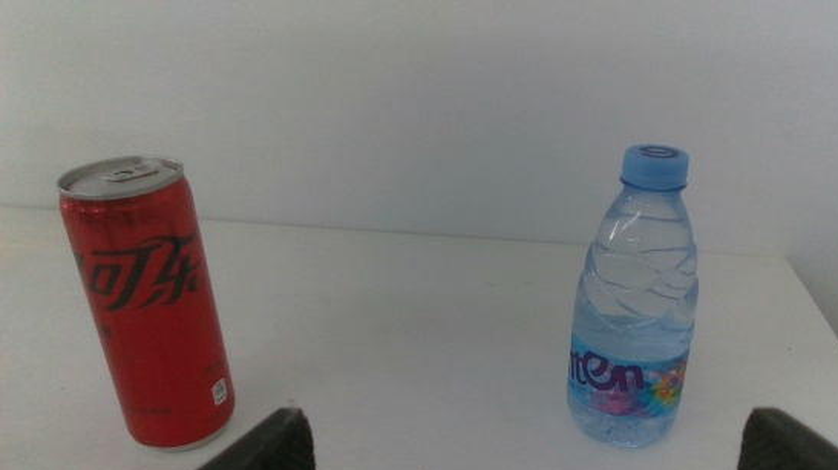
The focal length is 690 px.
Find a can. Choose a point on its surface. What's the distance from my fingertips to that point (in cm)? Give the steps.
Where the fingertips would meet: pixel (529, 458), depth ≈ 11.9 cm
Can: pixel (149, 306), depth ≈ 33.1 cm
Forward = object depth - fingertip depth = 33.1 - 11.9 = 21.2 cm
Right of the fingertips ≈ -16.9 cm
Down from the fingertips ≈ -1.6 cm
Total distance = √(forward² + right² + down²) = √(21.2² + (-16.9)² + (-1.6)²) = 27.2 cm
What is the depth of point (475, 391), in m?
0.432
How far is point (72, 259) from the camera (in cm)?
58.6
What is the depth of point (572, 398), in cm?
39.3
